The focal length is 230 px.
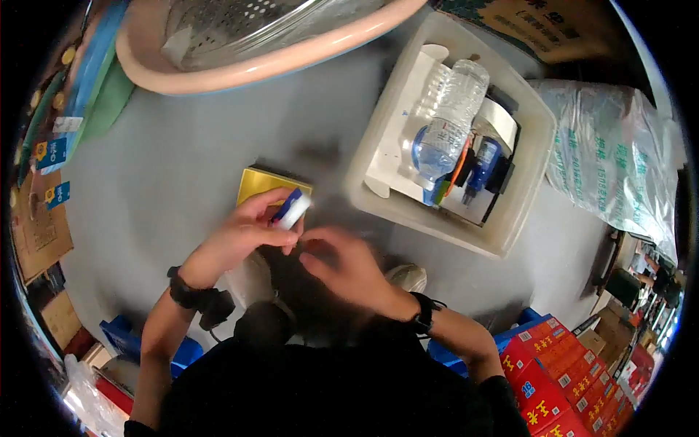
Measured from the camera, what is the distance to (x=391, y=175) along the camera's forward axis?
340mm

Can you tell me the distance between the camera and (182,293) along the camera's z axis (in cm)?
21.4

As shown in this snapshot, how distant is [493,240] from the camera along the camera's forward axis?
13.50 inches

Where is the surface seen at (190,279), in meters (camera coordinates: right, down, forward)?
(-0.198, 0.074, 0.214)

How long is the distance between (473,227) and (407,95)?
0.25 metres

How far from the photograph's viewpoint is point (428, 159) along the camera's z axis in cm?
30.3

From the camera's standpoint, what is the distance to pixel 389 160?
33.3 centimetres

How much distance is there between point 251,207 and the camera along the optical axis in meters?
0.25

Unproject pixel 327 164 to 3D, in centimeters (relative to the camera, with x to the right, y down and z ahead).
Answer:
(-4.8, -10.8, 43.1)

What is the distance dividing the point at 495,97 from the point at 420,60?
0.15 meters

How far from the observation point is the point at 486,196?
0.42m

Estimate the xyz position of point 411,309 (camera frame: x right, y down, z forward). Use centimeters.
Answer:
(7.6, 11.6, 26.7)

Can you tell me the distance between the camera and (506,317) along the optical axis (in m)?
0.68

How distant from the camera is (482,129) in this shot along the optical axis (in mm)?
351
